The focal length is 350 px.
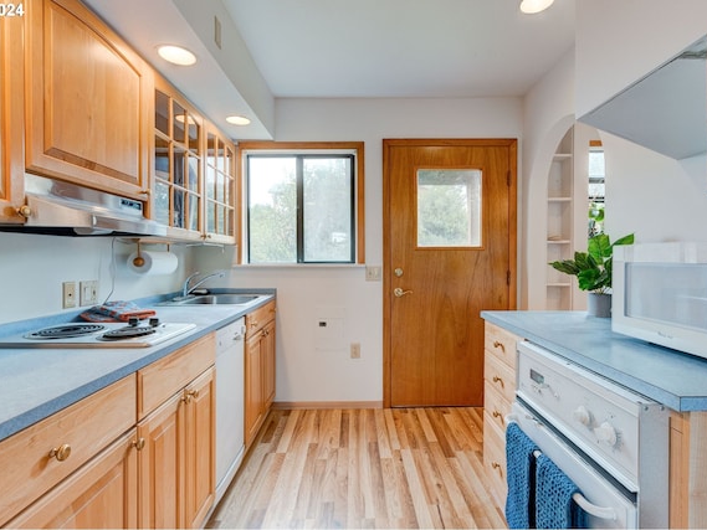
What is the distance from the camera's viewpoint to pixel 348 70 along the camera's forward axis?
2346 millimetres

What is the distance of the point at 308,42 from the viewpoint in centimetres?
206

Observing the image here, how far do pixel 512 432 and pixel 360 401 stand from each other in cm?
165

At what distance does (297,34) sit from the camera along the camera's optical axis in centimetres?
198

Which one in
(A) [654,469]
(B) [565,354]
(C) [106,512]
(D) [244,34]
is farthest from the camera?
(D) [244,34]

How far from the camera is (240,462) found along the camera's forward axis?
1.95m

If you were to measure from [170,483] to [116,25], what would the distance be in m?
1.66

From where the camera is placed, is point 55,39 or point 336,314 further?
point 336,314

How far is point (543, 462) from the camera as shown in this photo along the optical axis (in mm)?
1044

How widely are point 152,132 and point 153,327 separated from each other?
0.85 m

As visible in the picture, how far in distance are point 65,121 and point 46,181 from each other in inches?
8.4

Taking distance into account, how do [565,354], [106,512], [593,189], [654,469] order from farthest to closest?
[593,189], [565,354], [106,512], [654,469]

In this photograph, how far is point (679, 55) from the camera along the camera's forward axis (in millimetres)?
873

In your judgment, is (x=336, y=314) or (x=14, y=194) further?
(x=336, y=314)

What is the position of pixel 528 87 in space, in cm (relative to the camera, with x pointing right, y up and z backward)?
(129, 131, -256)

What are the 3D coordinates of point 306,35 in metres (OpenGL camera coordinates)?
(-0.26, 1.29, -1.99)

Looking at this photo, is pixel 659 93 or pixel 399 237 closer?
pixel 659 93

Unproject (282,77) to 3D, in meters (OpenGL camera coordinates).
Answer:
(-0.48, 1.29, -2.45)

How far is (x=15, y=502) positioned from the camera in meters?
0.66

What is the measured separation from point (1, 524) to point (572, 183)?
349 centimetres

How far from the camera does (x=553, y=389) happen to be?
112 centimetres

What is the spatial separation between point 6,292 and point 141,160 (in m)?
0.67

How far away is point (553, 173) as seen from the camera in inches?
117
